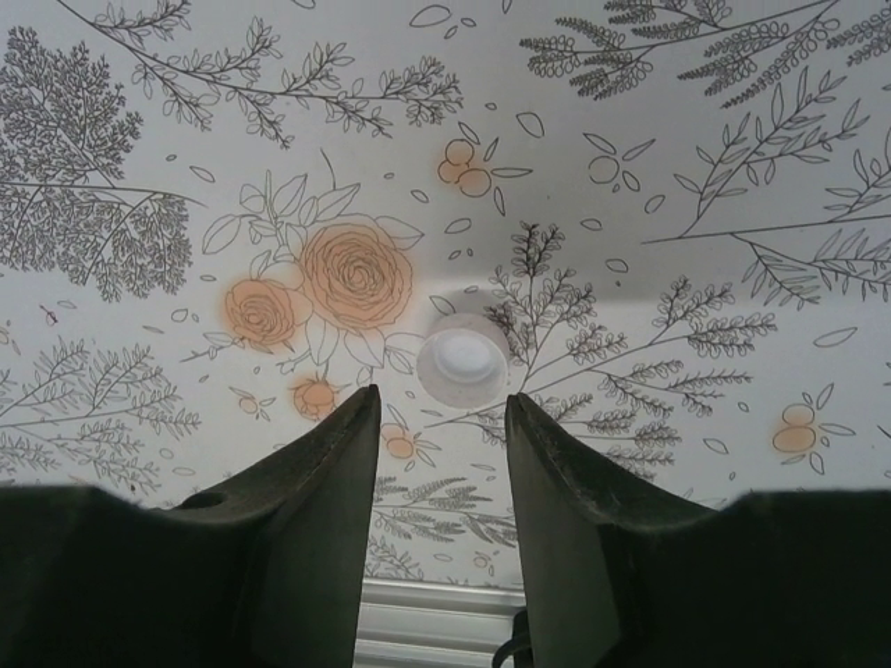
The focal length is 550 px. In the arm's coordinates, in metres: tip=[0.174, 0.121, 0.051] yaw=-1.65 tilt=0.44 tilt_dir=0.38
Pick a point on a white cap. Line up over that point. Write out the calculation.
White cap: pixel (462, 361)
Going straight down, the gripper lands at: (466, 342)
Error right in the picture ≈ 0.000 m
Error up in the picture ≈ -0.007 m
Picture right, in the arm's axes = (cos(yaw), sin(yaw)) = (cos(-1.65), sin(-1.65)) = (-0.079, -0.997)
Picture up, in the arm's axes = (-sin(yaw), cos(yaw)) = (0.997, -0.079)
Move = error right * picture right + error up * picture up = 0.000 * (-0.079, -0.997) + (-0.007) * (0.997, -0.079) = (-0.007, 0.001) m
New position = tip + move = (0.174, 0.121) + (-0.007, 0.001) = (0.167, 0.122) m
Distance to move = sqrt((-0.007)^2 + 0.001^2) = 0.007 m
Lined up already (within 0.02 m)? 0.007 < 0.02, so yes
